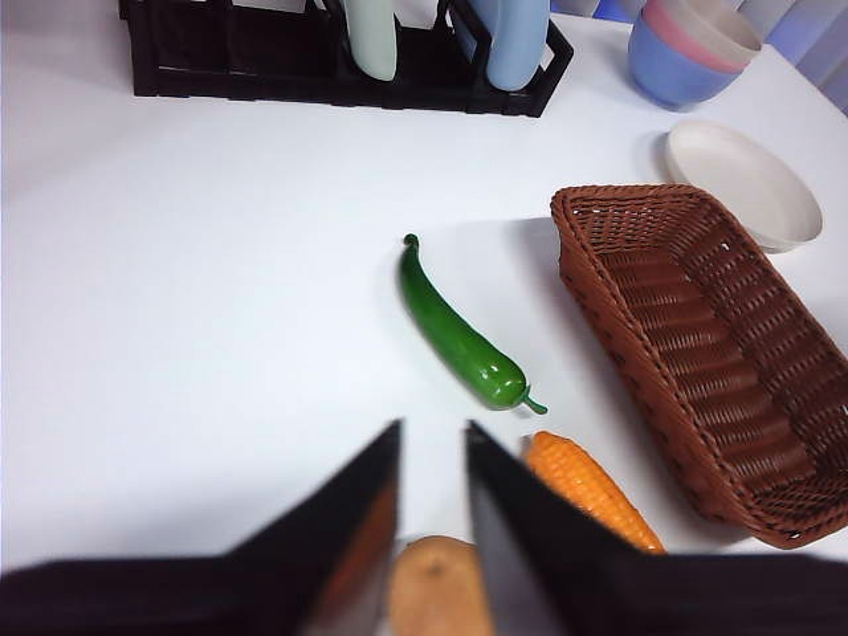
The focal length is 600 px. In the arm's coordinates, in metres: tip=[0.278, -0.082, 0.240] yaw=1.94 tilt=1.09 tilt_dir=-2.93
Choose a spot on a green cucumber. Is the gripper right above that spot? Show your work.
Green cucumber: pixel (457, 333)
Going straight down, the gripper lands: below the image
Offset right in the image ≈ 0.074 m
Offset up in the image ≈ 0.191 m
Image right, in the arm's axes = (cos(yaw), sin(yaw)) = (cos(1.94), sin(1.94)) = (-0.361, 0.933)
Image up, in the arm's axes = (-sin(yaw), cos(yaw)) = (-0.933, -0.361)
Move = offset right × image right + offset up × image up = 0.074 × (-0.361, 0.933) + 0.191 × (-0.933, -0.361) = (-0.205, 0.000) m
New position = tip + move = (0.278, -0.082) + (-0.205, 0.000) = (0.073, -0.082) m
Distance to move = √((-0.205)² + 0.000²) = 0.205 m
Lined up (within 0.02 m)? 0.205 ≥ 0.02, so no
